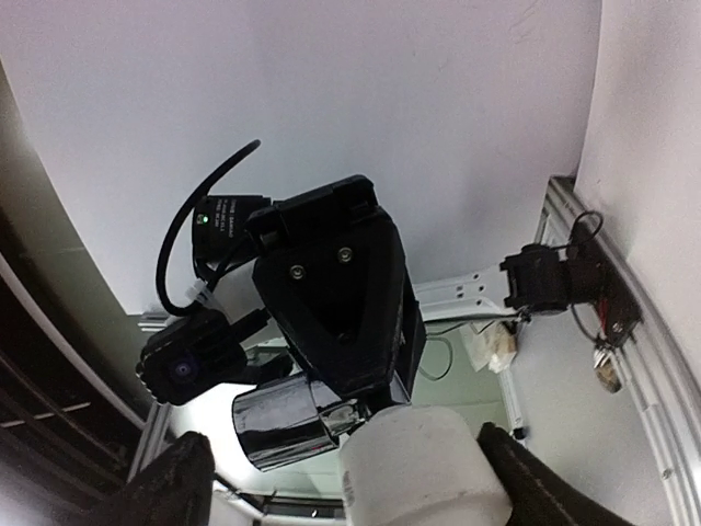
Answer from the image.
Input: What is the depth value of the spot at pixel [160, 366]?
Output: 161 millimetres
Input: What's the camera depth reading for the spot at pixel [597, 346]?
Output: 449 millimetres
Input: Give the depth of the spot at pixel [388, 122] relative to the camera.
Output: 519 millimetres
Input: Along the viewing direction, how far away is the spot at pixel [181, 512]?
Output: 78 millimetres
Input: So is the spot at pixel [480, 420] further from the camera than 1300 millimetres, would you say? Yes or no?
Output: Yes
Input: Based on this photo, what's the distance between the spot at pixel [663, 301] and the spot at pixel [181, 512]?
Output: 472 millimetres
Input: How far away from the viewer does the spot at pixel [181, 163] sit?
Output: 575 millimetres
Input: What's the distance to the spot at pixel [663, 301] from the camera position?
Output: 319 millimetres
